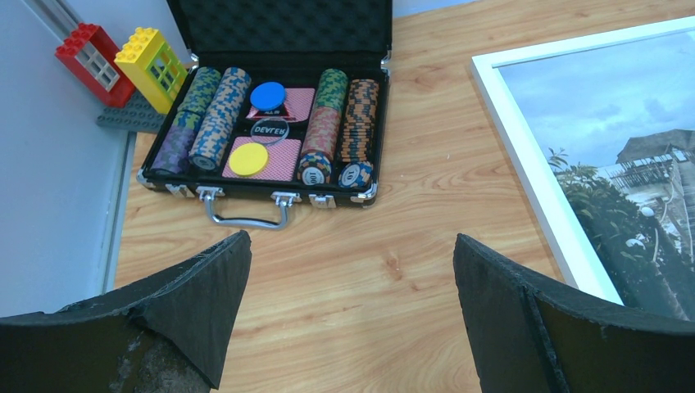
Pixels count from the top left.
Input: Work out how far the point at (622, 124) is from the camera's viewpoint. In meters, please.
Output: About 0.431 m.
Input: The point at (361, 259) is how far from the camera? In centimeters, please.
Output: About 39.4 cm.
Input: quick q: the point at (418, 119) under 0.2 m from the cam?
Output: No.
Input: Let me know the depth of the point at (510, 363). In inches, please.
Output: About 3.8 in.
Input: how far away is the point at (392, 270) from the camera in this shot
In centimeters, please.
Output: About 38.4 cm.
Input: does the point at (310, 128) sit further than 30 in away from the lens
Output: No.
